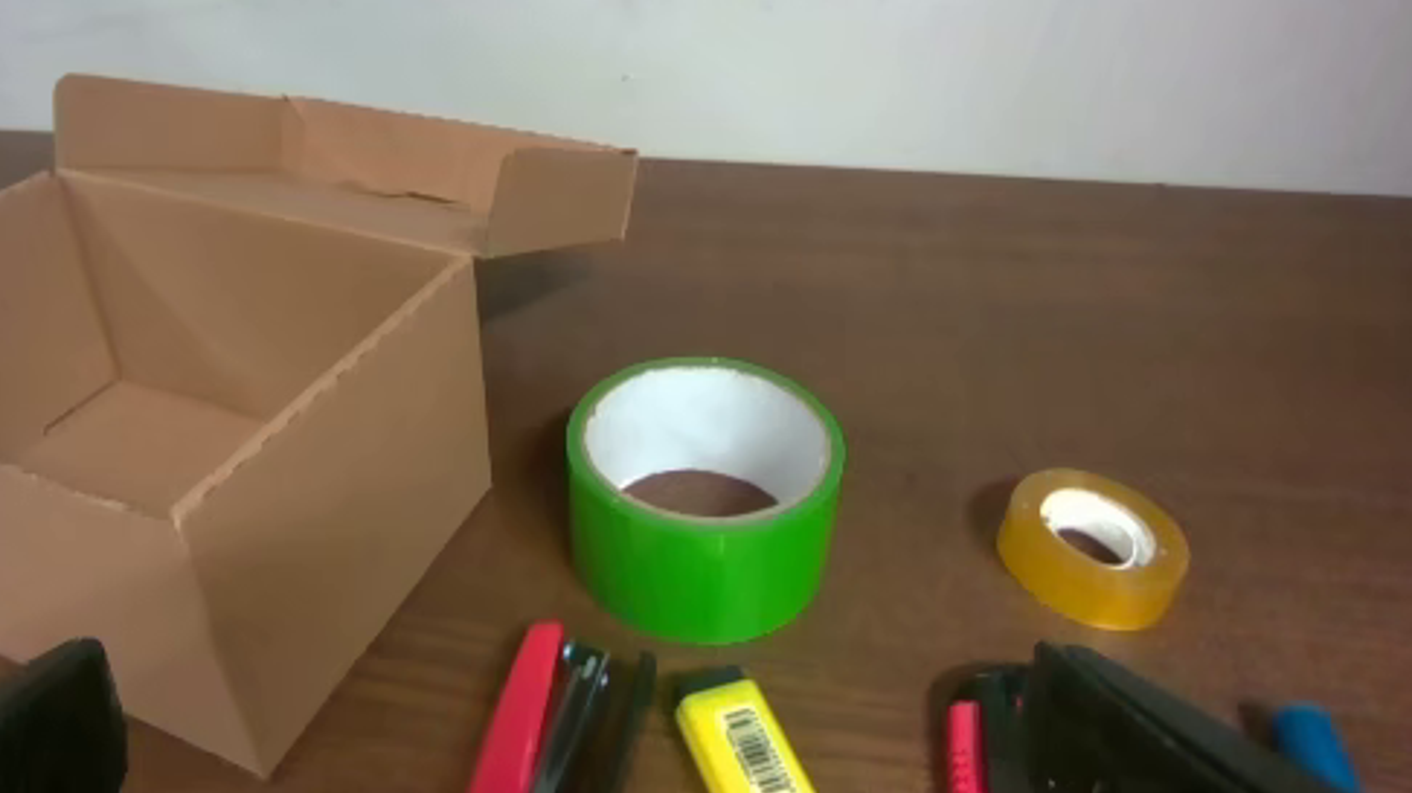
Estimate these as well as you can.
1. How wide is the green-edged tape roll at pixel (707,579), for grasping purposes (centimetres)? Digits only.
8.0
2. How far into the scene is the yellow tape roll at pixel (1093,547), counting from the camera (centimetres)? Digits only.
32.0
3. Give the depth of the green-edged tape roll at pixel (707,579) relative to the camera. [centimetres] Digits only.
28.0
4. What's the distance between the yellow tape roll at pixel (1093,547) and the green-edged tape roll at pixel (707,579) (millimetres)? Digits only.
144
